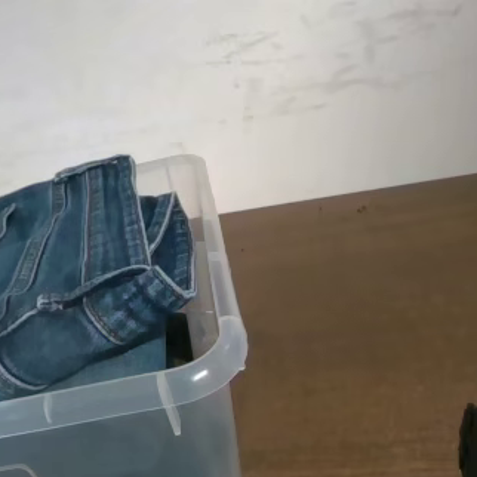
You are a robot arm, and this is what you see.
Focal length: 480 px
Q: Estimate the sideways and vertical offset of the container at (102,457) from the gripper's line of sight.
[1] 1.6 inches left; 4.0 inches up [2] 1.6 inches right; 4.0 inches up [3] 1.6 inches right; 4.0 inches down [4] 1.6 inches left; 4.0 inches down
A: 4
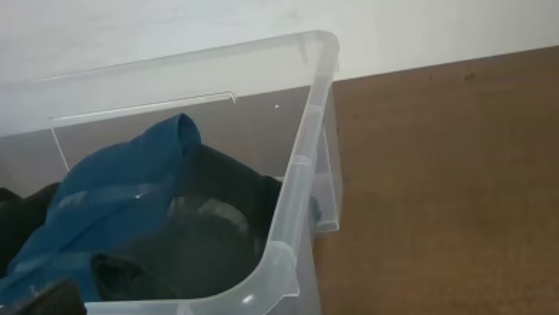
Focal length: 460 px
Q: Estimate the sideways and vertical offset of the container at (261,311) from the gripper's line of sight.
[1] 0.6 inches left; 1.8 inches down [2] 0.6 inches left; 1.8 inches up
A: 1
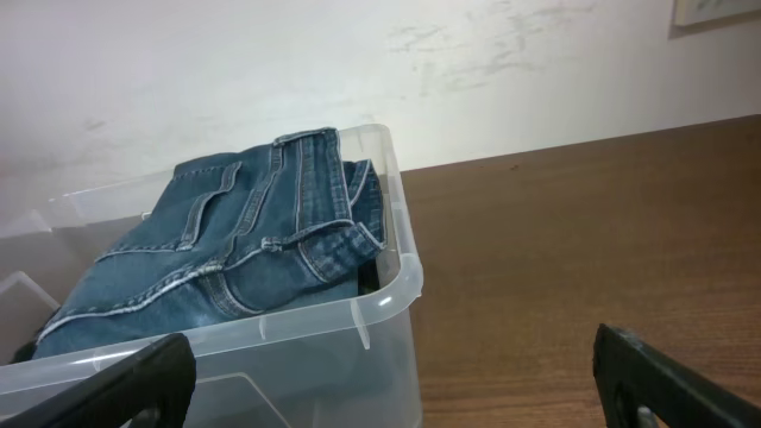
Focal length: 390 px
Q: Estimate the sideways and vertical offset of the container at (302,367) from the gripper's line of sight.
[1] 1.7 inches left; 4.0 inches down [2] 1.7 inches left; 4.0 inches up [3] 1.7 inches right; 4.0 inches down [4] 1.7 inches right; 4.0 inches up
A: 1
